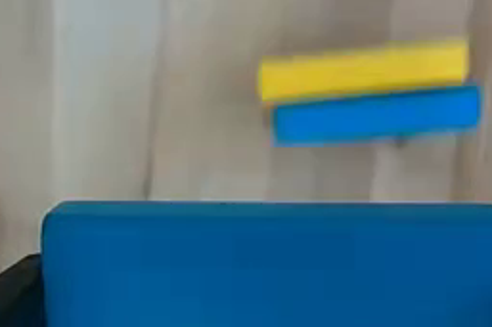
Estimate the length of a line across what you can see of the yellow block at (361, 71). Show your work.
Real size ≈ 7.6 cm
Edge pixels: (258, 83), (467, 60)
Apparent size = √((467 - 258)² + (83 - 60)²) = 210 px
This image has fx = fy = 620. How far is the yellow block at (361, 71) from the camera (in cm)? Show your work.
Distance from the camera = focal length · real size / apparent size = 620 · 7.6 / 210 = 22.4 cm
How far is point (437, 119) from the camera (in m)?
0.23
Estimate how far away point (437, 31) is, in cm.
24.5
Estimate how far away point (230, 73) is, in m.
0.25
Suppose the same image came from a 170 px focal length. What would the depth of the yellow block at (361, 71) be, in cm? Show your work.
Distance from the camera = focal length · real size / apparent size = 170 · 7.6 / 210 = 6.2 cm
